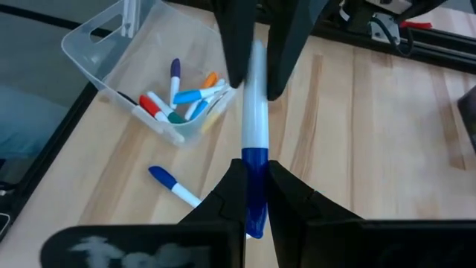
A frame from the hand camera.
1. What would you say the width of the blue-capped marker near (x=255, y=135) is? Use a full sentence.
The span of the blue-capped marker near (x=255, y=135) from edge to edge is 0.011 m.
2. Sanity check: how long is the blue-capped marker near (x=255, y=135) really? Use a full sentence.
Based on the photo, the length of the blue-capped marker near (x=255, y=135) is estimated at 0.087 m.
